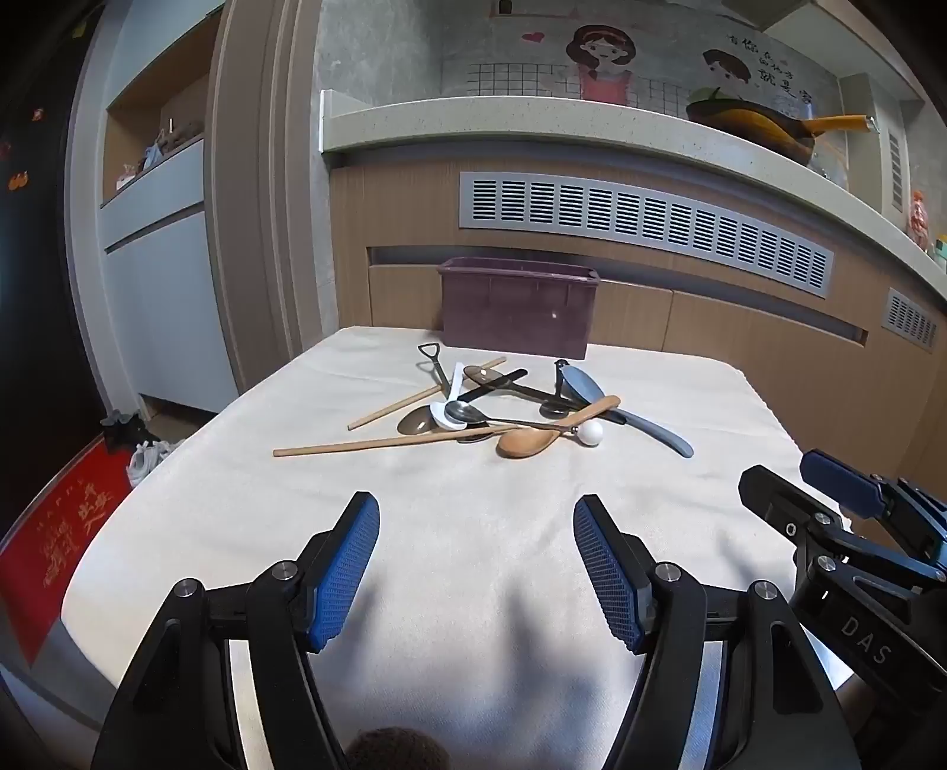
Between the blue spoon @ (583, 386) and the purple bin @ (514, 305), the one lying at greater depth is the purple bin.
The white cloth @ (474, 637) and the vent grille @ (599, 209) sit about 18.4in from each other.
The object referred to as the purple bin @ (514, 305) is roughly 7.1in long.
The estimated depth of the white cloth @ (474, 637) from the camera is 6.0in.
